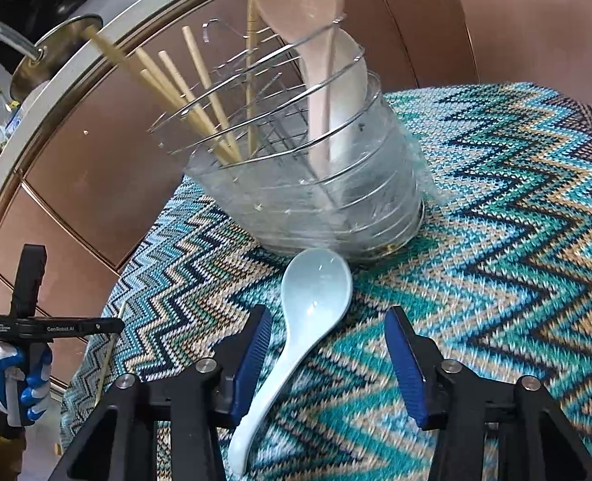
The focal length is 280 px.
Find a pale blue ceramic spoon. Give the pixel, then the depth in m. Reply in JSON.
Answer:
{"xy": [307, 294], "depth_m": 0.167}

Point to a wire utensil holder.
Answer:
(320,185)

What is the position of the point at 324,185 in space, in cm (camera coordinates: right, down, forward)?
(1.3, -2.6, 13.1)

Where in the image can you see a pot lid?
(47, 52)

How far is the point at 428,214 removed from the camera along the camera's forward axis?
0.588ft

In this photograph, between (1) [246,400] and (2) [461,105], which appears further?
(2) [461,105]

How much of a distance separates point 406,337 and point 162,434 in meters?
0.208

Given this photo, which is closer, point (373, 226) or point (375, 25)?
point (373, 226)

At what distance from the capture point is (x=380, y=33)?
50.7cm

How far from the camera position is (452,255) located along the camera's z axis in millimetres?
151

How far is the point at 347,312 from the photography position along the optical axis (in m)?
0.164

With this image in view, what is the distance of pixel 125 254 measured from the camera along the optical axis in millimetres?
527

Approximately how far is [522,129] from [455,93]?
0.351ft

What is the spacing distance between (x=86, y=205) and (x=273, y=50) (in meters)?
0.469

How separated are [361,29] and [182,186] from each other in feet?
1.663

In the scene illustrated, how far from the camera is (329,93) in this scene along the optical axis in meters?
0.112

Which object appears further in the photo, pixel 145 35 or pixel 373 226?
pixel 145 35

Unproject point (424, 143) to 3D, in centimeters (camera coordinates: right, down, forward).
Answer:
(11.6, -8.9, 22.8)

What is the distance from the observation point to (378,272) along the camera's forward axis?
171 mm

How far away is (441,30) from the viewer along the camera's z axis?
0.551 metres
